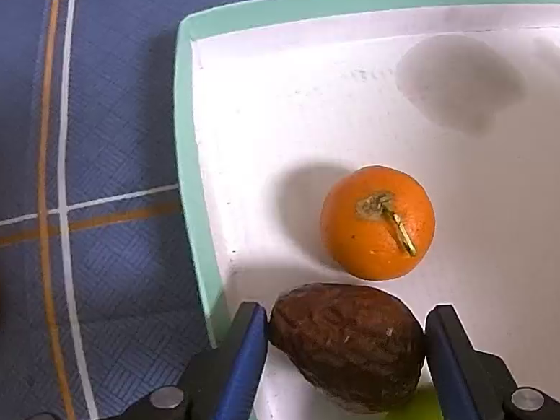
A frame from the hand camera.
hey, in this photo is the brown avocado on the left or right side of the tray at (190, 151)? Right
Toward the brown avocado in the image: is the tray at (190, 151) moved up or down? Down
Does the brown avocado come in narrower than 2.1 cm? No
